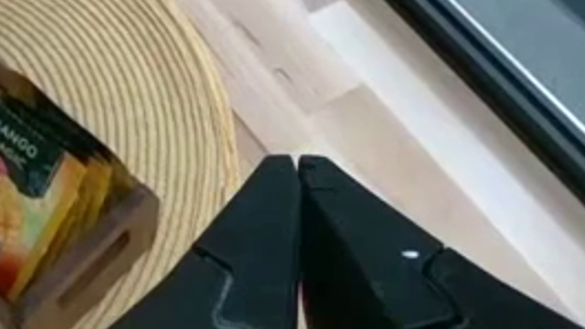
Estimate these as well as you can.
Input: hey which is further back, the point at 413,261 or the point at 43,224
A: the point at 413,261
B: the point at 43,224
Output: B
Input: Which of the point at 29,171 and the point at 376,40 is at the greater distance from the camera?
A: the point at 29,171
B: the point at 376,40
Output: B
Input: Which is closer: the point at 511,9, the point at 539,219?
A: the point at 539,219
B: the point at 511,9
Output: A
Input: What's the 3D distance the point at 376,40 to the point at 539,219?
A: 8.8 inches
B: 5.3 inches
Output: B
